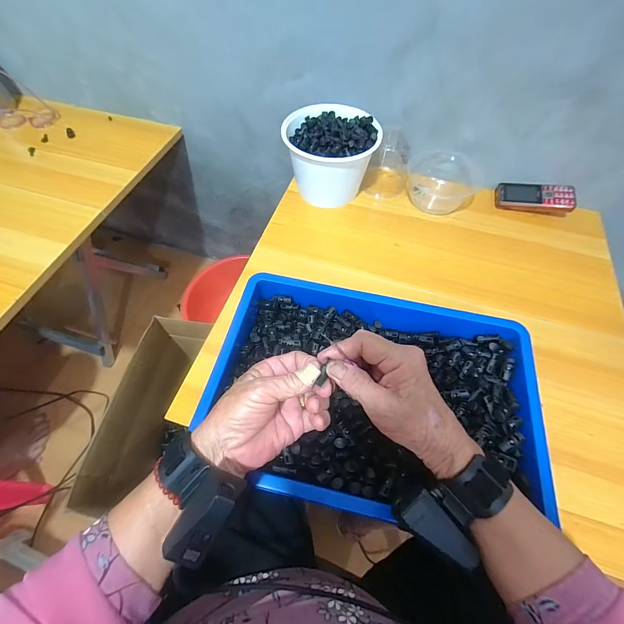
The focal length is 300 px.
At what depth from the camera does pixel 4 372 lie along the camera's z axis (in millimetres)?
857

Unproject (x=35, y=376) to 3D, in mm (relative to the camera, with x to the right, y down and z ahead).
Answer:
(-840, 195, 917)

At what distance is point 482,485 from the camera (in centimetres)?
23.6

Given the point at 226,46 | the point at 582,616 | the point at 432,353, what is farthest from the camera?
the point at 226,46

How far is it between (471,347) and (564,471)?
178mm

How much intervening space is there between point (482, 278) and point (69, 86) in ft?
3.329

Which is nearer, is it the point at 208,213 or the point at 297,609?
the point at 297,609

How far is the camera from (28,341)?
3.001ft

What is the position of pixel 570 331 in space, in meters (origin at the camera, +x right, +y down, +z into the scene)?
(0.390, 0.029, 0.456)

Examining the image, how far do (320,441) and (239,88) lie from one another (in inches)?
26.55

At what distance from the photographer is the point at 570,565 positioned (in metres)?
0.216

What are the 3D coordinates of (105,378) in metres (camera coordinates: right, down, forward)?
(-0.639, 0.205, 0.935)

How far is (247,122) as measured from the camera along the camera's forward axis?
0.663 metres

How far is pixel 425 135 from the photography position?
0.570m

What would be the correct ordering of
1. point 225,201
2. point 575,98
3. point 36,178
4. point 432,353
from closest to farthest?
point 432,353 < point 575,98 < point 36,178 < point 225,201

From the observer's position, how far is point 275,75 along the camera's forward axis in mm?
567

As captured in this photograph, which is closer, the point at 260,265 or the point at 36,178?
the point at 260,265

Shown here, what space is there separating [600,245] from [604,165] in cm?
14.2

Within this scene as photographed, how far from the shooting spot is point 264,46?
1.764ft

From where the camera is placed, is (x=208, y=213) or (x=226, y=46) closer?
(x=226, y=46)

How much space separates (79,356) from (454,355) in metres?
1.058

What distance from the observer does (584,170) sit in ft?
1.822

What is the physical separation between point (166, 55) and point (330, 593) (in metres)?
0.909
